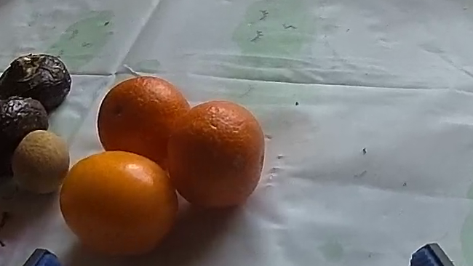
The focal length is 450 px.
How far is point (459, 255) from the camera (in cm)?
14.2
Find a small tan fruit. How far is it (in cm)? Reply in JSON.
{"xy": [40, 162], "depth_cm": 17.3}
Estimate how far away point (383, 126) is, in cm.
19.0
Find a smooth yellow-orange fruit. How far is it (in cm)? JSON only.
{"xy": [116, 198], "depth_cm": 14.1}
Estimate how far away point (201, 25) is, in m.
0.263
